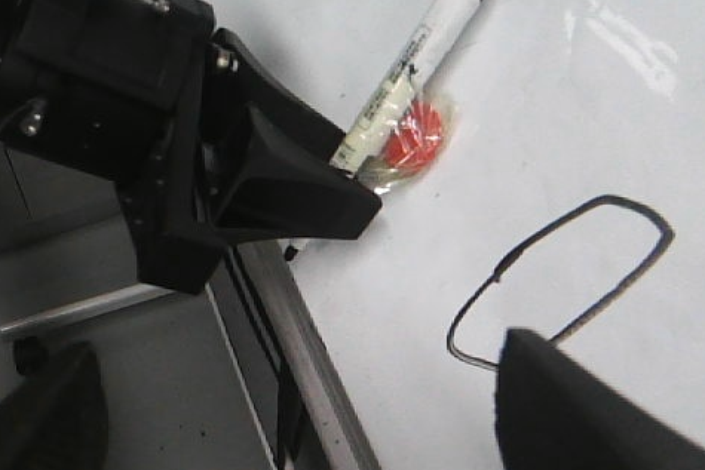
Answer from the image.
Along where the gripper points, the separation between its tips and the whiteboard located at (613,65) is 0.13 m.
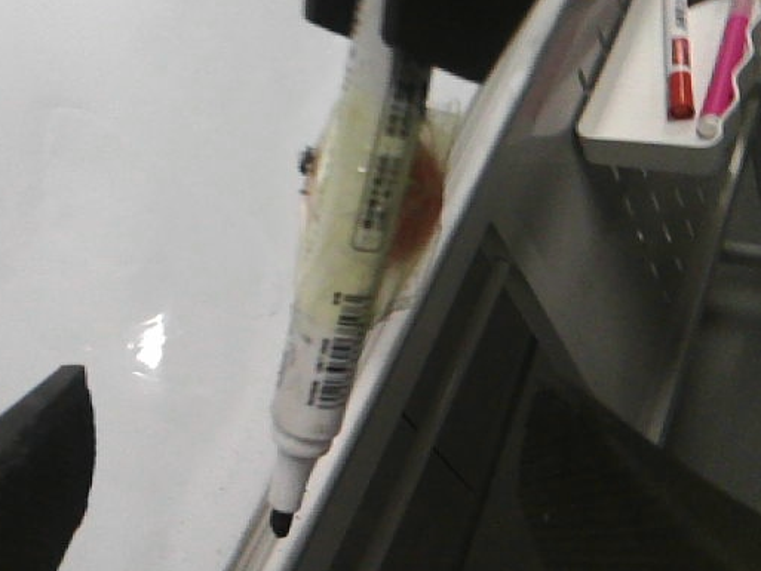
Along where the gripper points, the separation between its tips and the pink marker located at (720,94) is 0.36 m.
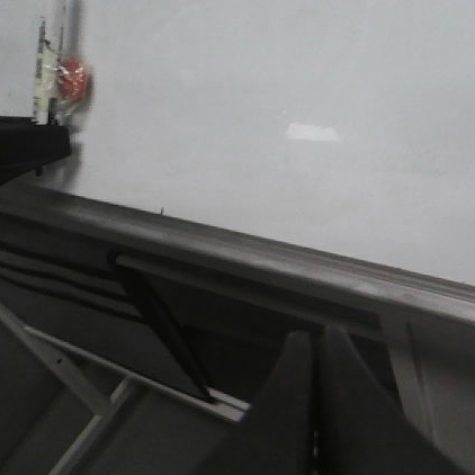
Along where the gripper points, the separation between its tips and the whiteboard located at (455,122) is 0.17 m.
